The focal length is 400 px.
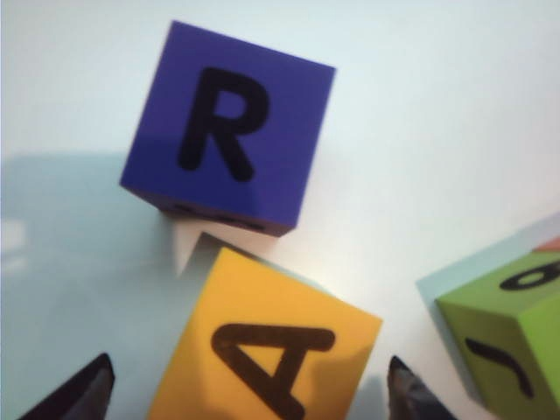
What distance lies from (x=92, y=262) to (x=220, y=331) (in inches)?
2.86

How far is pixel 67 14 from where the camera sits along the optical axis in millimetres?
157

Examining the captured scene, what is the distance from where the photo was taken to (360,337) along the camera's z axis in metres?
0.11

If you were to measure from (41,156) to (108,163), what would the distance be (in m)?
0.02

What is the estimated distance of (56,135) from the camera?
151mm

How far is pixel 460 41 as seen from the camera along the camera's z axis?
177mm

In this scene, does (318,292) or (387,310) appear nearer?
(318,292)

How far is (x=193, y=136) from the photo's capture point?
0.11m

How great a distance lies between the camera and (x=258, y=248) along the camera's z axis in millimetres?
156

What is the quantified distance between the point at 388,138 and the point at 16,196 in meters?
0.15

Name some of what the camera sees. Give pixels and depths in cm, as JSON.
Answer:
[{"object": "yellow-orange block", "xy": [267, 346], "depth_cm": 10.3}]

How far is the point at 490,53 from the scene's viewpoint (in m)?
0.18

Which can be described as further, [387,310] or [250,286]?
[387,310]

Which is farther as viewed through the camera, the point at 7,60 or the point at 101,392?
the point at 7,60

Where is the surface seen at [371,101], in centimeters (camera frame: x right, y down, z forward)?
(3.6, -4.7, 16.9)

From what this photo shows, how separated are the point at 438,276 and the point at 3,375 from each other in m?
0.17

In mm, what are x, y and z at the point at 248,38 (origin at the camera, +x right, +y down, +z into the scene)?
(-16, -71, 165)

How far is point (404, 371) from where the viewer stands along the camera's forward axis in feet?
0.29
